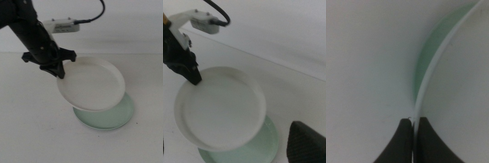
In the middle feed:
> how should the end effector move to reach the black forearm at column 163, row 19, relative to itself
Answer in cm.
Shift 9.3 centimetres to the left, 4.8 centimetres up and 25.9 centimetres forward.
